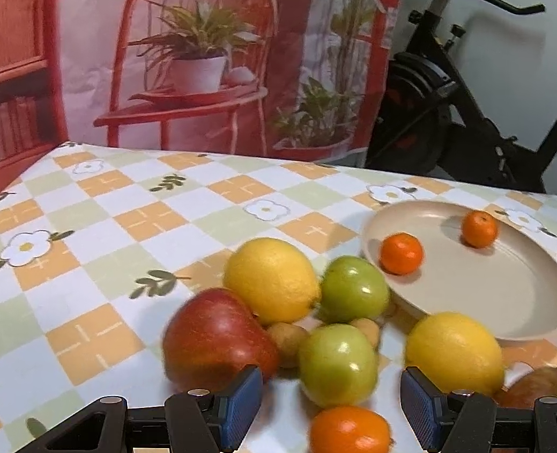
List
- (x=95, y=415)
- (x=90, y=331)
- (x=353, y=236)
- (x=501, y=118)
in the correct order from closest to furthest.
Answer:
(x=95, y=415) < (x=90, y=331) < (x=353, y=236) < (x=501, y=118)

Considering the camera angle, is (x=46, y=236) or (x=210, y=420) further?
(x=46, y=236)

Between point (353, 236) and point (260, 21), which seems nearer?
point (353, 236)

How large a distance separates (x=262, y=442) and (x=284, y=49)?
3.250ft

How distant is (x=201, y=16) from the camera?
31.07 inches

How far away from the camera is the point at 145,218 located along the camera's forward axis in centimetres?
37.3

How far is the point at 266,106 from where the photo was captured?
3.441 ft

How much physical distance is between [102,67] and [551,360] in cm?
83.8

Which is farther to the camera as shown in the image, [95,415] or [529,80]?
[529,80]

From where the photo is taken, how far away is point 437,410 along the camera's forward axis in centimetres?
9.7

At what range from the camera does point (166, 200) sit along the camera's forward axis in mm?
406

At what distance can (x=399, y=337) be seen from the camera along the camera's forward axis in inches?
10.36

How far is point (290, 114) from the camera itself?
3.668 feet

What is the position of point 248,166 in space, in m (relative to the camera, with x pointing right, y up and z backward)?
(-0.038, 0.075, -0.495)

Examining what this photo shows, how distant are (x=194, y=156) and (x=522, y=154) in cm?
104.9

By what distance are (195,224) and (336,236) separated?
13.2cm

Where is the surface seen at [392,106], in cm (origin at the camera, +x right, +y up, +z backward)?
(40.6, 45.3, -139.7)

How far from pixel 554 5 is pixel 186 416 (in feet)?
5.38

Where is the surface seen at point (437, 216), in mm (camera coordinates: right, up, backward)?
(164, 13, -394)

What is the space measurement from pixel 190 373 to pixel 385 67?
4.326 ft

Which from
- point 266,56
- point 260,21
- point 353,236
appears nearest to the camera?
point 353,236

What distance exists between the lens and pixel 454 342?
0.20m

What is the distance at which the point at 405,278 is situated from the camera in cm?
31.6
